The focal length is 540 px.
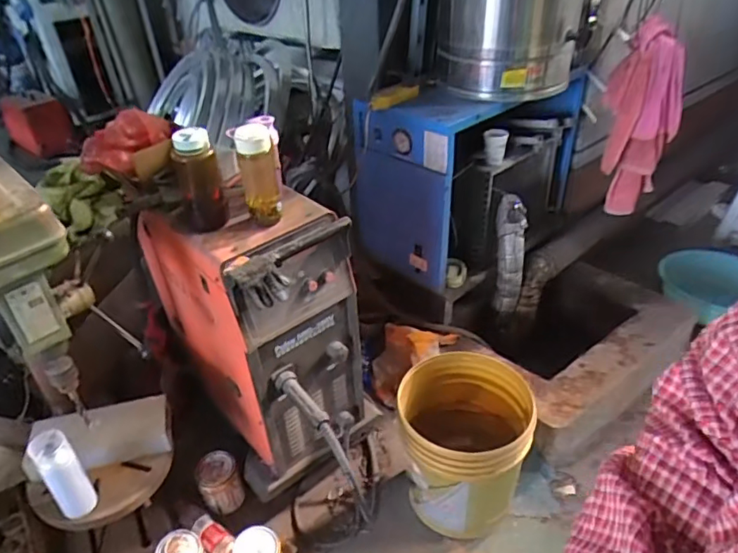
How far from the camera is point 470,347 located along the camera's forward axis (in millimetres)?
1656

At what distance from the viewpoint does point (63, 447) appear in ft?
3.154

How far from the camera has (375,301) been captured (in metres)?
1.765

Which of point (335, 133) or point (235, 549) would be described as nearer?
point (235, 549)

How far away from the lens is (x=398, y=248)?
1683 mm

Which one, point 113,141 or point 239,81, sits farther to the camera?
point 239,81

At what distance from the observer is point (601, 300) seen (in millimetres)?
1847

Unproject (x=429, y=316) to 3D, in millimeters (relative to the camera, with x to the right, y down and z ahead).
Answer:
(185, 126, 1711)

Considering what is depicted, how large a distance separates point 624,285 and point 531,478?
0.779 m

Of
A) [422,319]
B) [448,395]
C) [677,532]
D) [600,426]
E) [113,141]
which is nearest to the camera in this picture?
[677,532]

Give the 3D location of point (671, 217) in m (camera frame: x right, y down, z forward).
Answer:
(1.281, -0.253, 2.402)

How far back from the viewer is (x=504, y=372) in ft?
4.375

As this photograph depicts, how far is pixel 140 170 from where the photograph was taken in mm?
1161

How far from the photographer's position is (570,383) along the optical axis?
1.512 meters

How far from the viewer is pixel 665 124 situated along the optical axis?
1959 mm

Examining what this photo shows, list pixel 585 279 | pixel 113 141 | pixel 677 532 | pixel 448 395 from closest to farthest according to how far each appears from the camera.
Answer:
1. pixel 677 532
2. pixel 113 141
3. pixel 448 395
4. pixel 585 279

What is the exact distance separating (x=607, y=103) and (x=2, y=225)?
1.749 meters

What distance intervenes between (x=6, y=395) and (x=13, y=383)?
0.045 m

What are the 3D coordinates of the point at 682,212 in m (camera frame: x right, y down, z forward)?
(1.371, -0.284, 2.488)

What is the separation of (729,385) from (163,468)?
3.544 feet

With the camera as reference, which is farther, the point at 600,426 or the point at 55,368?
the point at 600,426

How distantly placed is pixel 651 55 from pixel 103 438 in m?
1.872

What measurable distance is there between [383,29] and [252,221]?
0.822m
